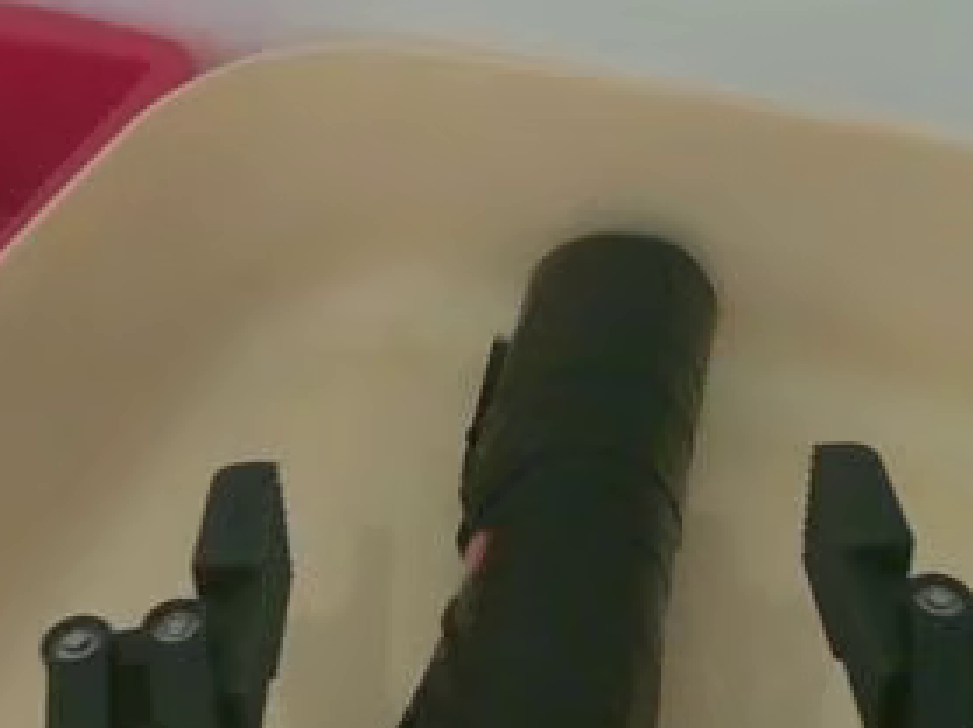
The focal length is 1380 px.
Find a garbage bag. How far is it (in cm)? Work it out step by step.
Position in the image: (575, 491)
Edges: (464, 509), (672, 557)
Size in the image = √((672 - 464)² + (557 - 509)²) = 213 px
Real size ≈ 4.2 cm
Depth = focal length · real size / size in the image = 1380 · 4.2 / 213 = 27.2 cm
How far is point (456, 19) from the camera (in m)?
0.335
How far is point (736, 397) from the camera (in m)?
0.336
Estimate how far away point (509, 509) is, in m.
0.267
